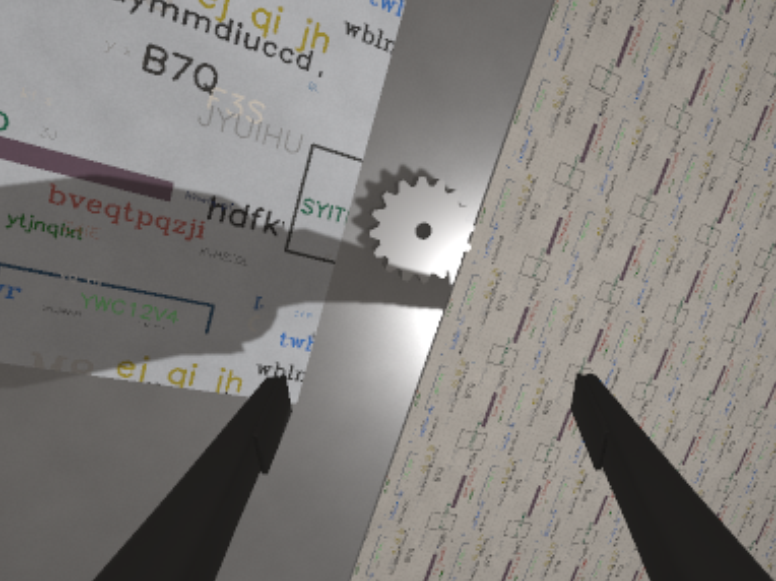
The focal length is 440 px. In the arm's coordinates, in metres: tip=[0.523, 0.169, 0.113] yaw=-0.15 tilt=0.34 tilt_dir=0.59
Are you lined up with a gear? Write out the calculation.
Gear: pixel (437, 232)
Where the gripper would land: (405, 344)
Offset right in the image ≈ 0.011 m
Offset up in the image ≈ 0.046 m
Image right, in the arm's axes = (cos(yaw), sin(yaw)) = (cos(-0.15), sin(-0.15)) = (0.989, -0.149)
Image up, in the arm's axes = (-sin(yaw), cos(yaw)) = (0.149, 0.989)
Move = offset right · image right + offset up · image up = 0.011 · (0.989, -0.149) + 0.046 · (0.149, 0.989) = (0.018, 0.044) m
Goal = tip + move = (0.523, 0.169) + (0.018, 0.044) = (0.541, 0.213) m
Distance to move = √(0.018² + 0.044²) = 0.048 m
Lined up (within 0.02 m)? 0.048 ≥ 0.02, so no
